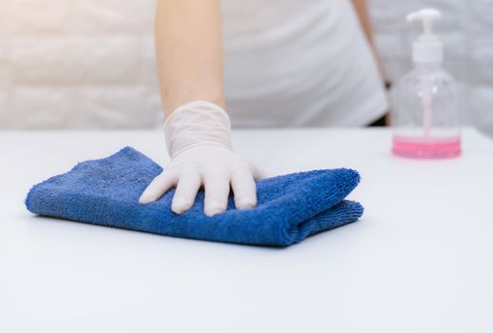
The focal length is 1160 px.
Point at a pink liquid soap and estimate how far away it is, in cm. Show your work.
Position in the image: (426, 147)
Edge pixels: (392, 146), (460, 148)
Size in pixels = sqrt((460 - 392)^2 + (148 - 146)^2) = 68 px
Actual size: about 8.3 cm
Depth = focal length * actual size / size in pixels = 1160 * 8.3 / 68 = 141.6 cm
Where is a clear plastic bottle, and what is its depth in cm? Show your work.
Position in the image: (426, 102)
Edge pixels: (426, 9), (426, 157)
Size in pixels = 157 - 9 = 148 px
Actual size: about 19.5 cm
Depth = focal length * actual size / size in pixels = 1160 * 19.5 / 148 = 152.8 cm
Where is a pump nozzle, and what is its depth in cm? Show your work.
Position in the image: (427, 37)
Edge pixels: (425, 9), (428, 61)
Size in pixels = sqrt((428 - 425)^2 + (61 - 9)^2) = 52 px
Actual size: about 6.4 cm
Depth = focal length * actual size / size in pixels = 1160 * 6.4 / 52 = 142.8 cm
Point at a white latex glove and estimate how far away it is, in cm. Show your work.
Position in the image: (202, 162)
Edge pixels: (185, 105), (218, 213)
Size in pixels = sqrt((218 - 185)^2 + (213 - 105)^2) = 113 px
Actual size: about 11.0 cm
Depth = focal length * actual size / size in pixels = 1160 * 11.0 / 113 = 112.9 cm
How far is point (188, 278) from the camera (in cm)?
96.8
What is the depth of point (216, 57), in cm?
127.8
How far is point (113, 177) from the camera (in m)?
1.152
